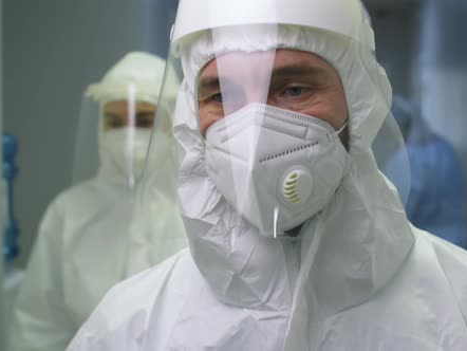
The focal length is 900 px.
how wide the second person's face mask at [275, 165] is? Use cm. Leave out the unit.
15
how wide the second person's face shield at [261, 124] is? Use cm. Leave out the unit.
24
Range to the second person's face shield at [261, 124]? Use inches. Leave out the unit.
39
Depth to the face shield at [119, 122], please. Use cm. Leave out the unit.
154
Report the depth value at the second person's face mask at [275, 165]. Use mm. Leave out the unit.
984
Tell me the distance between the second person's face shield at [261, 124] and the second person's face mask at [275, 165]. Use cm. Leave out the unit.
5
